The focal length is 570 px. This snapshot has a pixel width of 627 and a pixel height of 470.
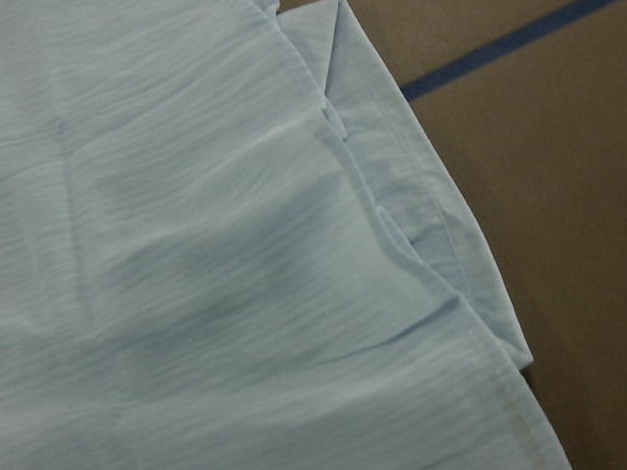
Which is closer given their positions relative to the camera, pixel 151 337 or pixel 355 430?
pixel 355 430

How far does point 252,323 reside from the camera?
0.838 feet

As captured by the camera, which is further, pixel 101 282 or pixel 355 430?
pixel 101 282

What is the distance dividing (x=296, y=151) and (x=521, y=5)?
12.9 centimetres

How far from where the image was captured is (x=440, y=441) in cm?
22.5

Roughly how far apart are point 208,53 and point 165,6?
4.9 cm

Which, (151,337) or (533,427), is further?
(151,337)

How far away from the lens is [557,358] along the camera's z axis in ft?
0.73

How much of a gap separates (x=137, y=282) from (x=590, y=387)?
20.2 cm

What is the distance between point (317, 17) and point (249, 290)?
0.15 m

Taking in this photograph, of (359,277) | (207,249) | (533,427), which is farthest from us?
(207,249)

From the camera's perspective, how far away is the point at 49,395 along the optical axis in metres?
0.27

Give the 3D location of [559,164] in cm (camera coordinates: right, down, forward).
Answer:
(10.6, -3.0, 24.4)

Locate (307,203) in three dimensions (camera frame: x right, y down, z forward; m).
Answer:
(-0.003, -0.015, 0.266)

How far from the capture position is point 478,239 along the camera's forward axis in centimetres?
24.1

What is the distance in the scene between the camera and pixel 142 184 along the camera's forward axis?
0.29m

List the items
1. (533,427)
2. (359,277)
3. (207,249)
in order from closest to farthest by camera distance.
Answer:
1. (533,427)
2. (359,277)
3. (207,249)

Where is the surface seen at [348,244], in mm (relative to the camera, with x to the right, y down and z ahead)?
(16, 4, 256)

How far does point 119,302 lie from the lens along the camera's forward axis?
0.27m

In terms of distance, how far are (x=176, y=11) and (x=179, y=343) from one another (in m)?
0.19

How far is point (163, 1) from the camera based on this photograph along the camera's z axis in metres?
0.33

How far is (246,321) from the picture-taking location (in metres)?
0.26
